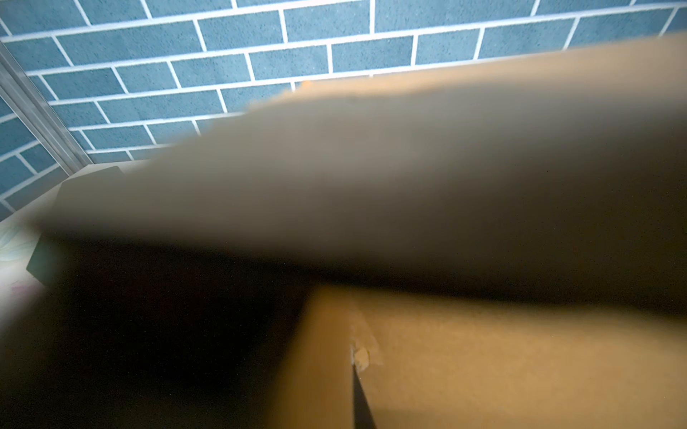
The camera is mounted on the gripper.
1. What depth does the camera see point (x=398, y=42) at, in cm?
Roughly 35.4 centimeters from the viewpoint.
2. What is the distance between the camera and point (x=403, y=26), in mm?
About 342 millimeters from the camera.
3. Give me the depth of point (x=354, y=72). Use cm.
Its depth is about 37.9 centimeters.
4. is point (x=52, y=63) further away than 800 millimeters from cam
no
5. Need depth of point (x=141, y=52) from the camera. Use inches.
It's 14.6 inches away.
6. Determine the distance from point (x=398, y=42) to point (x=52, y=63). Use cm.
approx 53.9 centimeters
